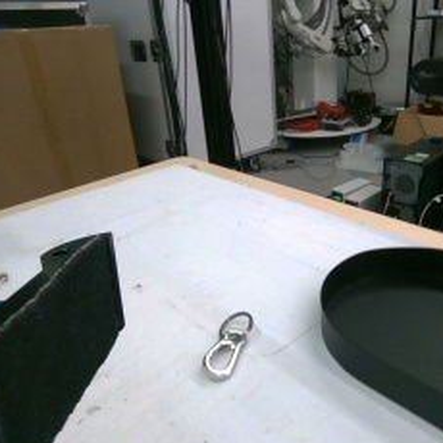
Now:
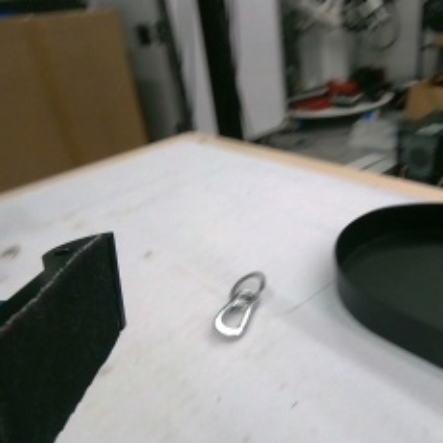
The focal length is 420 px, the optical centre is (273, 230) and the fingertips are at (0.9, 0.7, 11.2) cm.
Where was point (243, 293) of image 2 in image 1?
[232, 332]
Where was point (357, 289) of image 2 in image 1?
[340, 333]
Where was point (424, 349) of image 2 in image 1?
[403, 397]
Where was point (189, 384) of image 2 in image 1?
[177, 425]
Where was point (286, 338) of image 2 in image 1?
[271, 380]
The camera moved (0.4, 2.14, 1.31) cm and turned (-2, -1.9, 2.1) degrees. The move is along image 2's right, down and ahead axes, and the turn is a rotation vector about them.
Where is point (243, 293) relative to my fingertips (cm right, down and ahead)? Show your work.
Match in image 1: (232, 332)
Lens distortion: small
With the camera's turn undone = (232, 332) rotated by (2, 1.9, -2.1) degrees = (250, 318)
Parallax in y = 318 - 293 = 25 px
Pixels from centre = 318 - 230 = 88 px
Depth = (focal length * move down - pixels from centre * move ahead) / parallax = (420 * 2.14 - 88 * 1.31) / 25 = (898.8 - 115.28) / 25 = 783.52 / 25 = 31.3 cm
Right of the camera = (x - centre x) * depth / focal length = (243 - 273) * 31.3 / 420 = -2.2 cm
Down from the camera = (y - centre y) * depth / focal length = (293 - 230) * 31.3 / 420 = 4.7 cm
From the fingertips = (right, down, depth) - fingertips = (-2.2, 4.7, 31.3) - (0.9, 0.7, 11.2) = (-3.1, 4.0, 20.1) cm
Between the fingers? no
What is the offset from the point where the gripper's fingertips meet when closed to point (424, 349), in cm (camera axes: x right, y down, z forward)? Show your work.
Match in image 1: (403, 397)
Lens distortion: small
With the camera's turn undone = (403, 397) rotated by (2, 1.9, -2.1) degrees = (422, 377)
Parallax in y = 377 - 349 = 28 px
Pixels from centre = 377 - 230 = 147 px
Depth = (focal length * move down - pixels from centre * move ahead) / parallax = (420 * 2.14 - 147 * 1.31) / 28 = (898.8 - 192.57) / 28 = 706.23 / 28 = 25.2 cm
Right of the camera = (x - centre x) * depth / focal length = (424 - 273) * 25.2 / 420 = 9.1 cm
Down from the camera = (y - centre y) * depth / focal length = (349 - 230) * 25.2 / 420 = 7.1 cm
From the fingertips = (right, down, depth) - fingertips = (9.1, 7.1, 25.2) - (0.9, 0.7, 11.2) = (8.2, 6.4, 14.0) cm
Between the fingers? no
